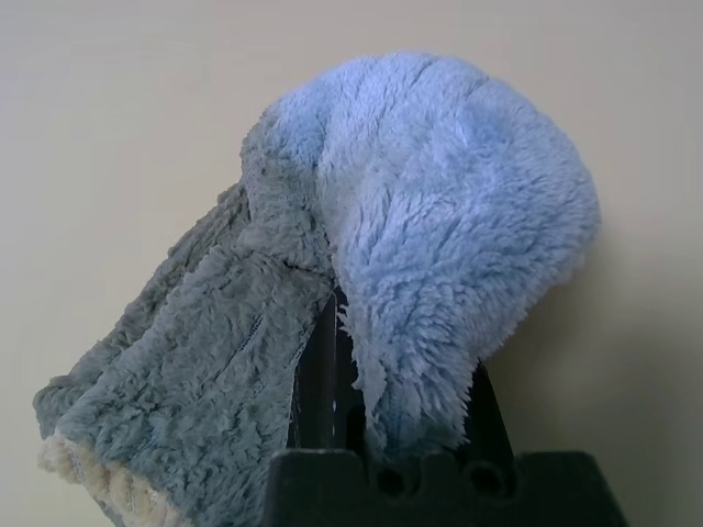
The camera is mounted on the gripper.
How far away does point (268,165) sit from the point where this was shot? Round it.
about 11 cm

Give me the range from the camera to the rag located at (417,264). Round it.
about 8 cm

Calculate the distance from the rag located at (417,264) to point (268,165). Round it.
about 5 cm

Give me the range from the camera to point (90,459). Round it.
about 9 cm

Which one is farther, camera-wise: point (432,439) or point (354,47)?
point (354,47)

